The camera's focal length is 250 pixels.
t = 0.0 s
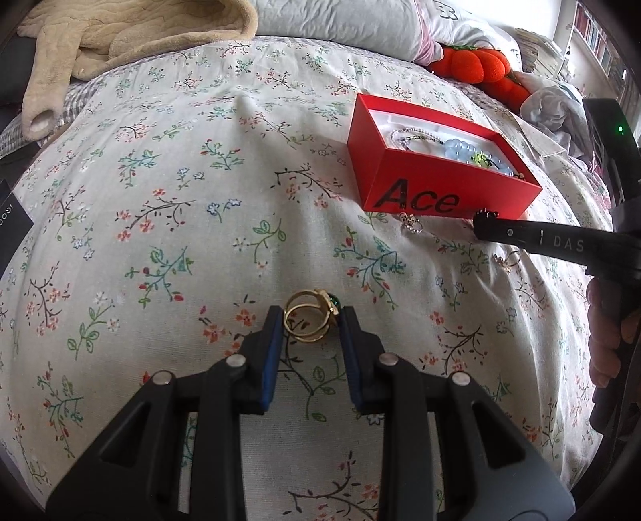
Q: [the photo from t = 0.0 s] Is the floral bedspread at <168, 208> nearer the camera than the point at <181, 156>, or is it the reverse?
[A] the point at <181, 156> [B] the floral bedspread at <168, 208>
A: B
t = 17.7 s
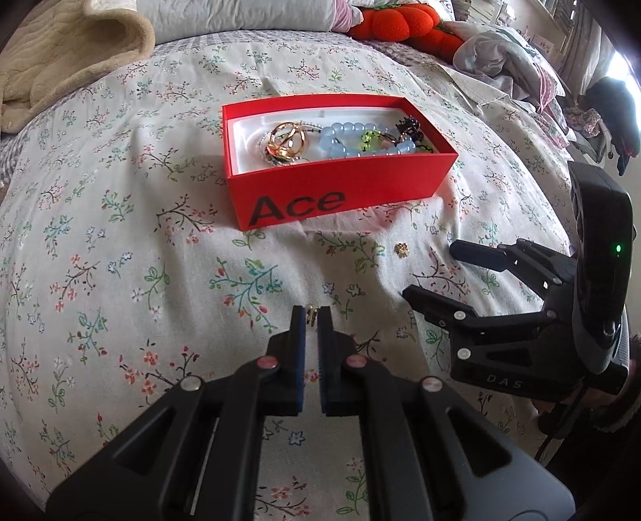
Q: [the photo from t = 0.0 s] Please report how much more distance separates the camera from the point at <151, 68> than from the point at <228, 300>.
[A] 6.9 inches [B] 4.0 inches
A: A
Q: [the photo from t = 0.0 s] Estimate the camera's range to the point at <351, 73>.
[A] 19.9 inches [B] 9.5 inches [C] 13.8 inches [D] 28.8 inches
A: C
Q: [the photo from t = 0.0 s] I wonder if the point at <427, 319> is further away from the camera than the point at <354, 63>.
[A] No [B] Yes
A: A
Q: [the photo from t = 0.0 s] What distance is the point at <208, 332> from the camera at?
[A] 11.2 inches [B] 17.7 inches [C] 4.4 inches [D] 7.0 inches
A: C
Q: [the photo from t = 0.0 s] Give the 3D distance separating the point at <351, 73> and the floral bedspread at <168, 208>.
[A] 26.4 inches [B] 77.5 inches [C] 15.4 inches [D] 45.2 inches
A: C
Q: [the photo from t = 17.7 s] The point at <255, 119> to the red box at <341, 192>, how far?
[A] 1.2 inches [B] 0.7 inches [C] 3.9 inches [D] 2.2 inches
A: C
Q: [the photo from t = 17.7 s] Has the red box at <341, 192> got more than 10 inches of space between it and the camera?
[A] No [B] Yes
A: A
